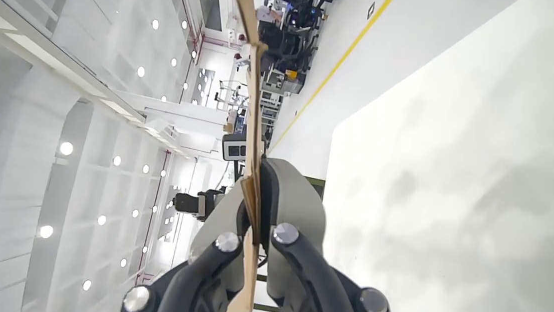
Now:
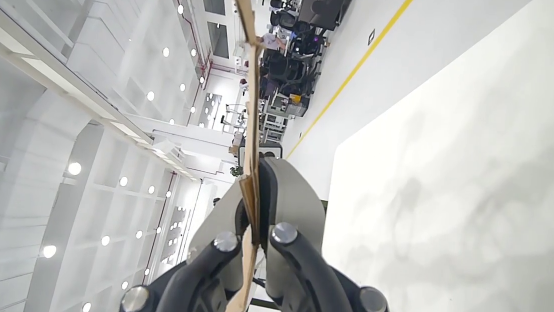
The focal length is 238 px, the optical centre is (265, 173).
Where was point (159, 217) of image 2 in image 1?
[155, 196]
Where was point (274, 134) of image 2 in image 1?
[269, 112]
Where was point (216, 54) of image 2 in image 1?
[208, 27]
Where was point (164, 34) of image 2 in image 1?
[153, 4]
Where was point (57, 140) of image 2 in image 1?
[47, 119]
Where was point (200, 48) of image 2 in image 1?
[192, 20]
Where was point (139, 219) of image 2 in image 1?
[135, 199]
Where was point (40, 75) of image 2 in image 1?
[25, 52]
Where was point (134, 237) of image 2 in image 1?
[130, 216]
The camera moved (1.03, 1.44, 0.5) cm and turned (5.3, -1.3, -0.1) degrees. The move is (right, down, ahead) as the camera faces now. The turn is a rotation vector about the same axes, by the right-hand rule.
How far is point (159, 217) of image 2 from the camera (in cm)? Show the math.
In image 1: (155, 196)
Lens distortion: small
Without the rotation = (155, 196) rotated by (-5.3, 1.3, 0.1) degrees = (160, 218)
Shift in x = 160 - 159 = 1 px, too small to triangulate
Depth ≈ 735.9 cm
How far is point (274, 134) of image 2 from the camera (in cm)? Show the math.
In image 1: (269, 112)
Lens distortion: small
Without the rotation = (269, 112) rotated by (-5.3, 1.3, 0.1) degrees = (274, 135)
Shift in y = 135 - 134 = 1 px, too small to triangulate
Depth ≈ 558.7 cm
